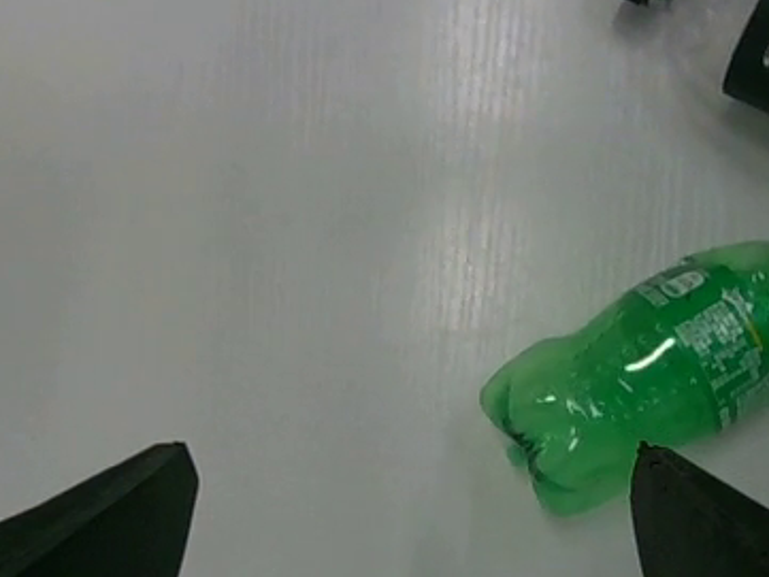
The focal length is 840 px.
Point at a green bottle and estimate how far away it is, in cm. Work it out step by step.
Location: (691, 365)
Endpoints: (658, 273), (744, 418)
Apparent size = sqrt((744 - 658)**2 + (418 - 273)**2) = 169 px
Real size ~ 5.9 cm
Distance = focal length * real size / apparent size = 840 * 5.9 / 169 = 29.3 cm
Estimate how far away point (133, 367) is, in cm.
36.2
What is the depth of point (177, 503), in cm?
14.7
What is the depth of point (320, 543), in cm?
34.8
